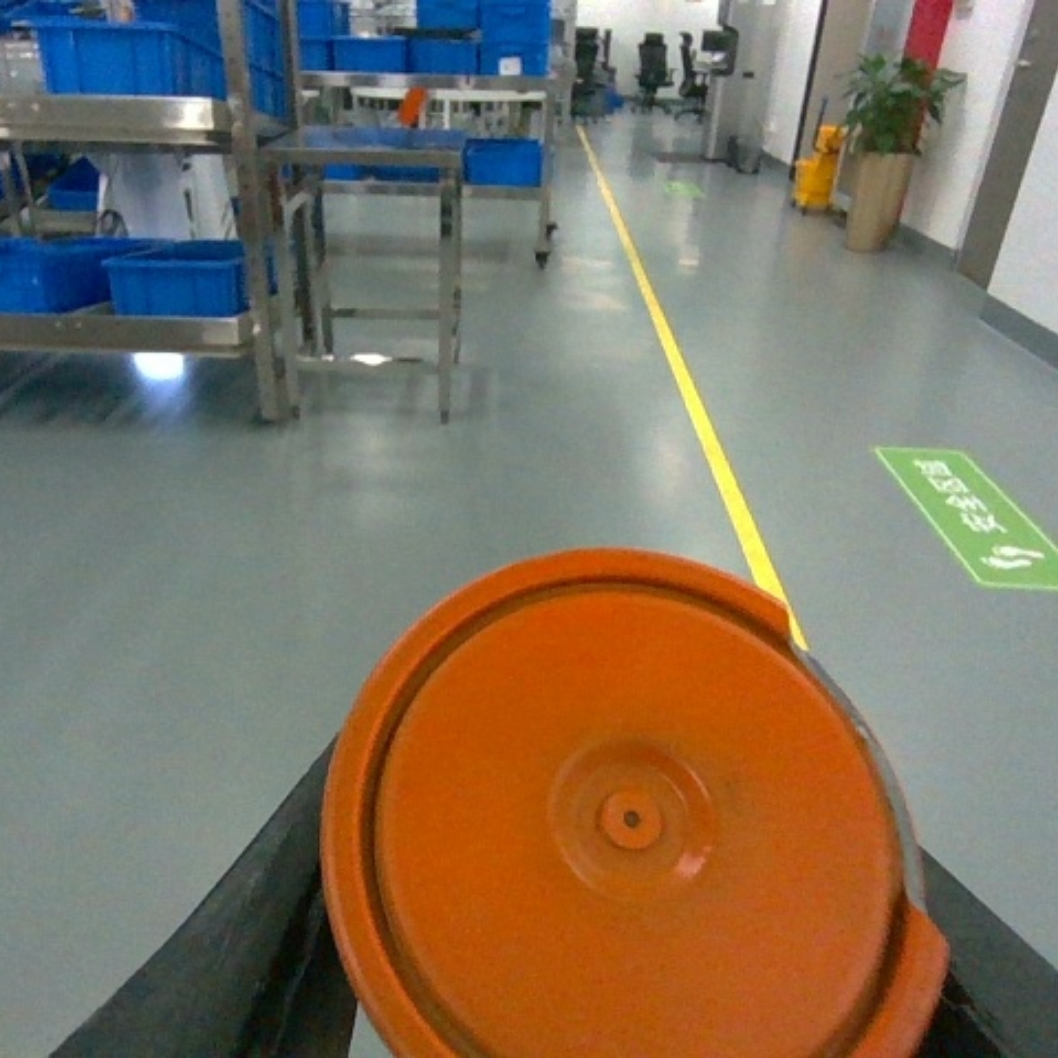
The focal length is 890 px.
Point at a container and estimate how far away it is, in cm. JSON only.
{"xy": [618, 825], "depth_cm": 6.7}
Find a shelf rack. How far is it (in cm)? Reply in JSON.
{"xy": [157, 120], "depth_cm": 207.5}
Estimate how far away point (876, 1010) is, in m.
0.063
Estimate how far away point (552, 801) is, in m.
0.068
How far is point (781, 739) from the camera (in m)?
0.068
